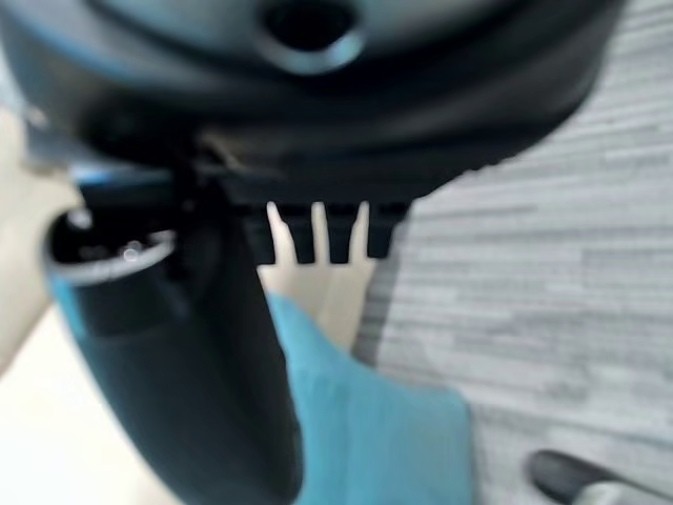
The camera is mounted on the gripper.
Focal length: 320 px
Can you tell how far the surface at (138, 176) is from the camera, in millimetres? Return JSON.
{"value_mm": 55}
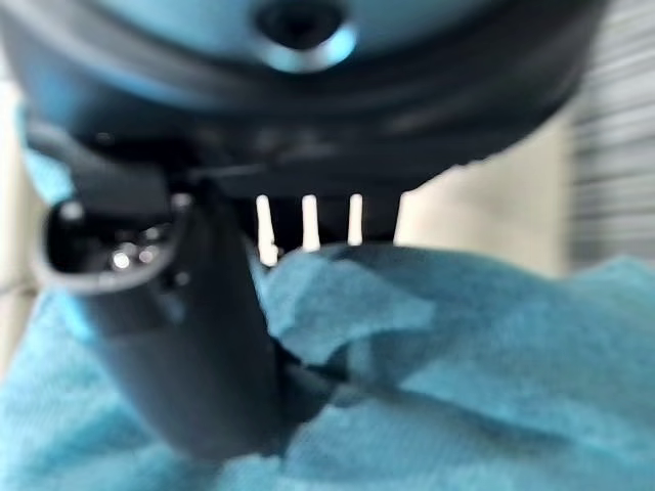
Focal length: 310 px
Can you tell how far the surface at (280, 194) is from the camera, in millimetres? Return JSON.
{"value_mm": 67}
